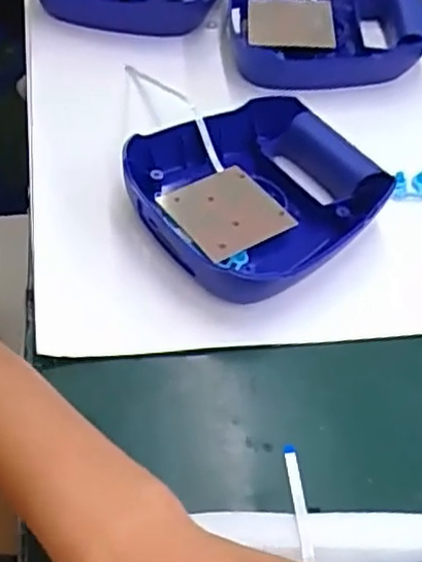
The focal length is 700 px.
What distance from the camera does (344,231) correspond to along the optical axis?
21.59 inches

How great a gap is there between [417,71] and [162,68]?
23.5 cm

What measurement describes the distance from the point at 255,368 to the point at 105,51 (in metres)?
0.388

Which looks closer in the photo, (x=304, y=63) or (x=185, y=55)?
(x=304, y=63)

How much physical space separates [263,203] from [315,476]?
8.58 inches

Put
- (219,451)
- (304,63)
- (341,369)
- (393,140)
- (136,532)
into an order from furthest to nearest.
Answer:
(393,140), (304,63), (341,369), (219,451), (136,532)

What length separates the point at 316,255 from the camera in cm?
53.8

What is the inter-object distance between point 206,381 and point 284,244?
5.18 inches

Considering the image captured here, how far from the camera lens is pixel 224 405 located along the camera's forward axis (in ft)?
1.515

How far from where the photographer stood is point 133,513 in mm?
298

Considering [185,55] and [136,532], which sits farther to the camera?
[185,55]

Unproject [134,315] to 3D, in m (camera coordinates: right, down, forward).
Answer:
(-0.063, 0.029, 0.566)

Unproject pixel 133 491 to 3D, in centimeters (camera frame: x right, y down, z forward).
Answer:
(-3.5, 9.7, 30.9)

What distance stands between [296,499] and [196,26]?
0.529m

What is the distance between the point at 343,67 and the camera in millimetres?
680

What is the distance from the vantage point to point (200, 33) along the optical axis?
74.7 cm

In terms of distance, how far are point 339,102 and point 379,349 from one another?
0.290m

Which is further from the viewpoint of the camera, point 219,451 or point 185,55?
point 185,55

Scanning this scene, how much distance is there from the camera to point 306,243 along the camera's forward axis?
547 millimetres

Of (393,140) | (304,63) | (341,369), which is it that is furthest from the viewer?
(393,140)

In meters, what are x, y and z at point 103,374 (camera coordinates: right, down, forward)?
(-0.073, 0.064, 0.466)

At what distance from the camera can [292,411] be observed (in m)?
0.463

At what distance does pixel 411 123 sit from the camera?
2.386 ft
